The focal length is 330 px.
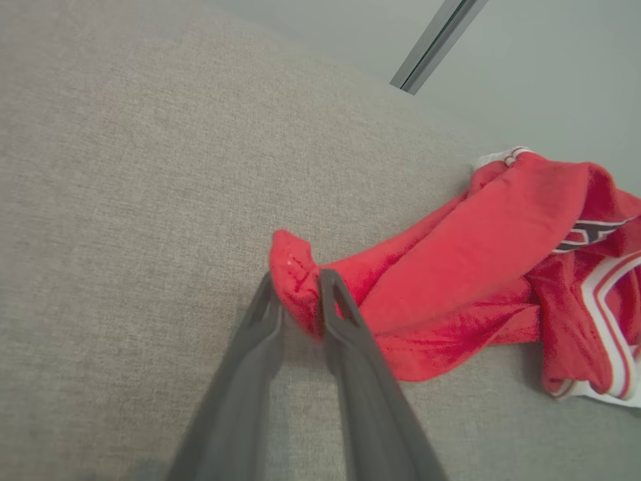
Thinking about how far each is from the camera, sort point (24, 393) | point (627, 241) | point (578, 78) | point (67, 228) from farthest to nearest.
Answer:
point (578, 78) → point (627, 241) → point (67, 228) → point (24, 393)

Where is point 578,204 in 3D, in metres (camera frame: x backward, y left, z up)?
(-0.185, -0.142, 0.020)

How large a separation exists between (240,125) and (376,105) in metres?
0.16

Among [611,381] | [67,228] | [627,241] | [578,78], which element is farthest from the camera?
[578,78]

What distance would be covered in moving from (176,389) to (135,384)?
0.047 feet

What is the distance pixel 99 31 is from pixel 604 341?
0.35 m

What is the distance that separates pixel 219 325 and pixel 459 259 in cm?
11.2

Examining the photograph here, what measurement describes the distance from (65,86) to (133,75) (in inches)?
1.47

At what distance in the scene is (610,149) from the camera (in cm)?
85.9

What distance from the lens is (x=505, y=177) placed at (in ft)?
0.69

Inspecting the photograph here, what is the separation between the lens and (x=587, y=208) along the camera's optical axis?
206 millimetres

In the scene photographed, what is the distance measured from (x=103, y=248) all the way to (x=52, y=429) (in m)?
0.06

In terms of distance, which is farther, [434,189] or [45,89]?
[434,189]

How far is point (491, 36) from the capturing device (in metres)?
0.61

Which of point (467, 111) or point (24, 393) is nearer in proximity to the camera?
point (24, 393)

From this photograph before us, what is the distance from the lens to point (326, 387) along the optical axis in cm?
14.6

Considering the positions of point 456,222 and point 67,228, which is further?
point 456,222

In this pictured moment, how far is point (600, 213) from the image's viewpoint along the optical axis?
0.669 feet

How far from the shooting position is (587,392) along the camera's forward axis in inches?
8.19

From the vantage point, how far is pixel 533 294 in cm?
21.5

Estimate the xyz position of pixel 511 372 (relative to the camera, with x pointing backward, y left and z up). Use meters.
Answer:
(-0.200, -0.113, -0.078)

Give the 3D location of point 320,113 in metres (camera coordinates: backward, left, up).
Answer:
(-0.251, 0.000, 0.096)

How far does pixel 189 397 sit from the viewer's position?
0.12 metres
